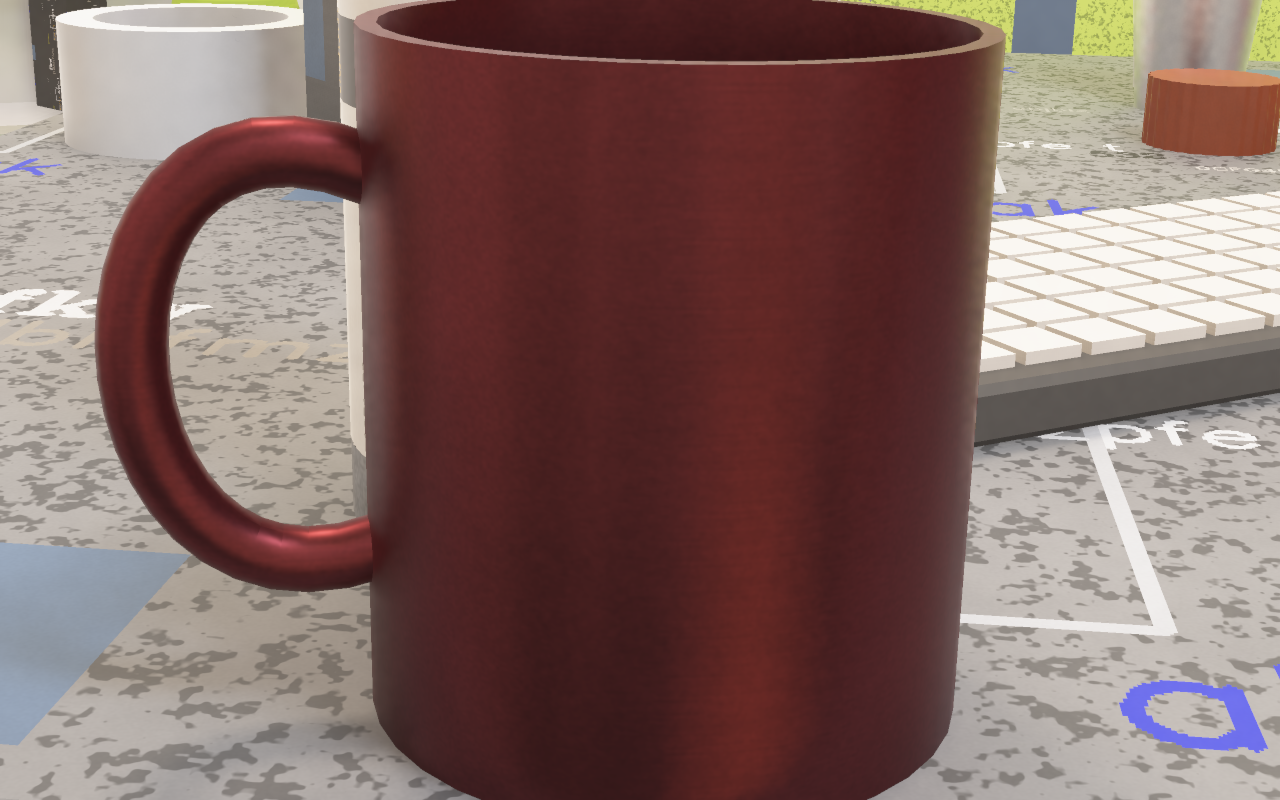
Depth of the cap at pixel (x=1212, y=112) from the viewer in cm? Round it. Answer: 74 centimeters.
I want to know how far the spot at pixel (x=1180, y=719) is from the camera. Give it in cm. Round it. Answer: 28 centimeters.
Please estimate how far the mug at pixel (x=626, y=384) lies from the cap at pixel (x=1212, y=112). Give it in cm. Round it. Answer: 58 centimeters.
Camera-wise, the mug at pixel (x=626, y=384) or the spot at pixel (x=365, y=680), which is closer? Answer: The mug at pixel (x=626, y=384).
